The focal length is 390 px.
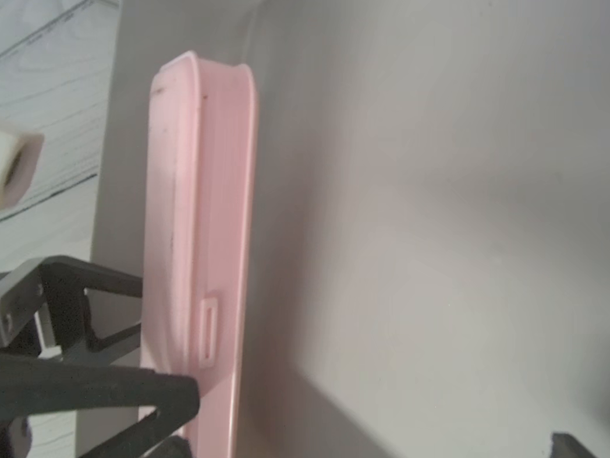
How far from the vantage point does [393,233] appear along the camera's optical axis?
14.2 cm

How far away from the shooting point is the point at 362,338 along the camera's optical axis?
158mm

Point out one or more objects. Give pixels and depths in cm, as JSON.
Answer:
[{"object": "box floor", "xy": [544, 152], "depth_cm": 9.8}, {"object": "case", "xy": [206, 212], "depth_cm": 15.0}]

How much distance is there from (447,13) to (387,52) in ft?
0.09

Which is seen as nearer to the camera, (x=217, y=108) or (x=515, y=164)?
(x=515, y=164)

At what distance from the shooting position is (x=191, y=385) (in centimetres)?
14.9

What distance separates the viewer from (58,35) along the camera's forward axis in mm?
468

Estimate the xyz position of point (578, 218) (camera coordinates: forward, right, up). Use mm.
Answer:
(93, 73, 2)

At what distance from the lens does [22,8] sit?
453 mm

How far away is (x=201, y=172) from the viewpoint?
0.483ft

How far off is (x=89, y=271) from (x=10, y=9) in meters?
0.37

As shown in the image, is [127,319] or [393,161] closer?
[393,161]

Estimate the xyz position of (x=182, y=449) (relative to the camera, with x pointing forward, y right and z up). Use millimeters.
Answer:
(96, -27, -46)

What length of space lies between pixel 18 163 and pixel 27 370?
70mm

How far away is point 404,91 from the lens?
0.13 metres

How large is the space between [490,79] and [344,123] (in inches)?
2.49

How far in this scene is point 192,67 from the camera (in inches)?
5.68

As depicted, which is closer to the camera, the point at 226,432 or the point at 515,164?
the point at 515,164
